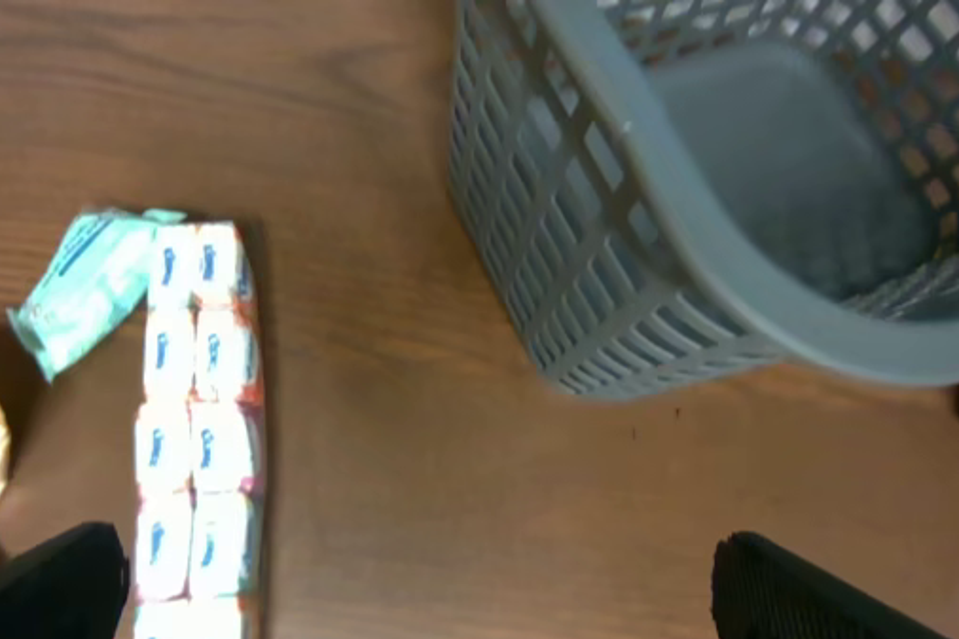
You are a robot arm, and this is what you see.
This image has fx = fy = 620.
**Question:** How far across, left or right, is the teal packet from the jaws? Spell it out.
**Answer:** Left: eight inches.

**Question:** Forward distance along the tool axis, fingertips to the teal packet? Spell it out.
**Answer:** Eleven inches.

